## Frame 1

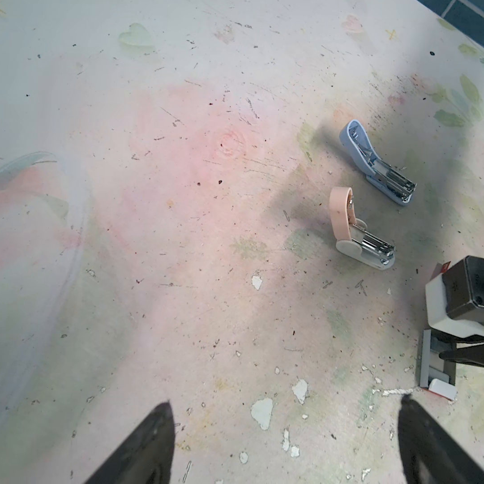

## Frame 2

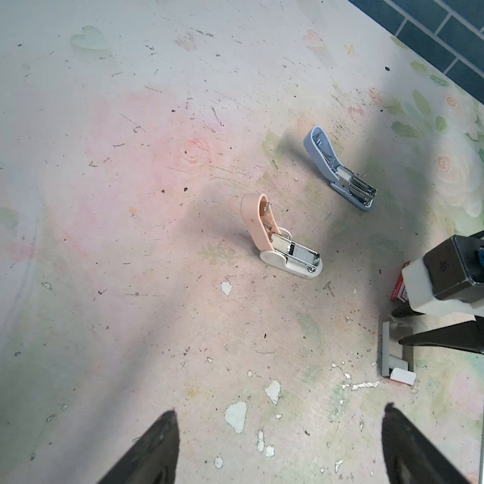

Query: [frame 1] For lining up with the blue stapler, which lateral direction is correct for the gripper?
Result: Right.
